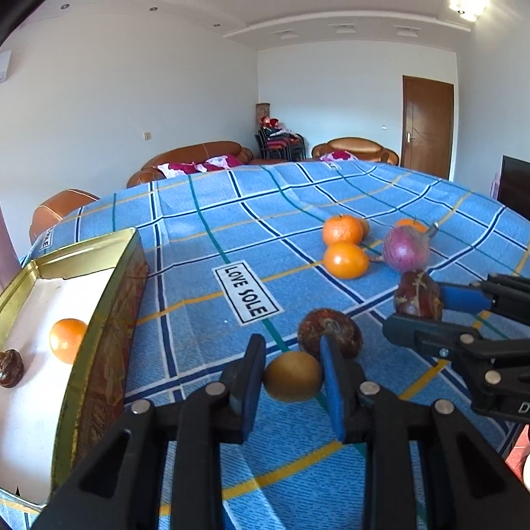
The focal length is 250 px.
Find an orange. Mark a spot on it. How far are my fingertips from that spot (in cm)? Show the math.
Where the fingertips would meet: pixel (291, 343), depth ≈ 13.1 cm
Orange: pixel (345, 260), depth ≈ 21.9 cm
Ahead = object depth - fingertip depth = 21.9 - 13.1 = 8.8 cm
Right of the fingertips ≈ 4.8 cm
Down from the fingertips ≈ -5.1 cm
Distance = sqrt(ahead^2 + right^2 + down^2) = sqrt(8.8^2 + 4.8^2 + (-5.1)^2) = 11.2 cm
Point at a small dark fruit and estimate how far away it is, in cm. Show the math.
Position in the image: (323, 321)
Opposite edges: (297, 335), (360, 331)
Apparent size = sqrt((360 - 297)^2 + (335 - 331)^2) = 63 px
True size ≈ 3.8 cm
Distance from the camera = focal length * true size / apparent size = 250 * 3.8 / 63 = 15.1 cm
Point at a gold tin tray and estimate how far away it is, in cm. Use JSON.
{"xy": [106, 381], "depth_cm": 10.9}
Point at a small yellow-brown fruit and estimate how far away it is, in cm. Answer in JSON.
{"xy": [294, 378], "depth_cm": 9.8}
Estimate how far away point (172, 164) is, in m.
2.166
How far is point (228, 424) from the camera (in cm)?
6.7
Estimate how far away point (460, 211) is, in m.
0.358
